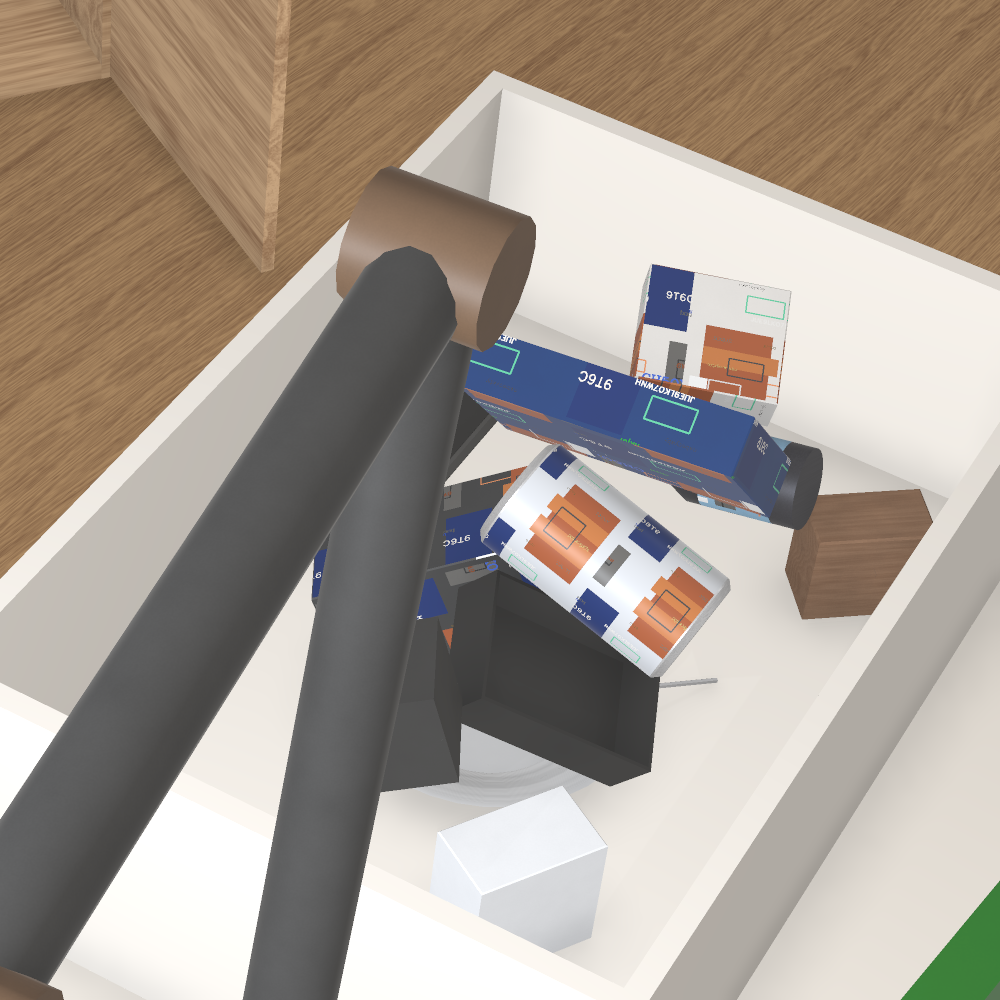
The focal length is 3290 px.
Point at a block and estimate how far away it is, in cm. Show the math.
Position in the image: (854, 550)
Opposite edges: (855, 493), (863, 614)
Apparent span = √((863 − 855)² + (614 − 493)²) = 121 px
True span ≈ 7.4 cm
Depth = focal length × true span / apparent span = 3290 × 7.4 / 121 = 201.2 cm
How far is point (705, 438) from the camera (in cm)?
179.4
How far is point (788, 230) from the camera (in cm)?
196.7
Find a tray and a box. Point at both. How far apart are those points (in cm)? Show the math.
Tray: pixel (550, 682), depth ≈ 178.2 cm
Box: pixel (712, 339), depth ≈ 188.4 cm
Offset in the image plane ≈ 21.3 cm
Depth offset = 188.4 − 178.2 = 10.2 cm
Straight-line distance = √(offset in the image plane² + depth offset²) = √(21.3² + 10.2²) = 23.6 cm
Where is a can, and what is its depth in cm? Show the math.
Position in the image: (604, 559)
Opposite edges: (512, 486), (696, 633)
Apparent span = √((696 − 512)² + (633 − 486)²) = 236 px
True span ≈ 12.2 cm
Depth = focal length × true span / apparent span = 3290 × 12.2 / 236 = 170.1 cm
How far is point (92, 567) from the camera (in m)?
1.738
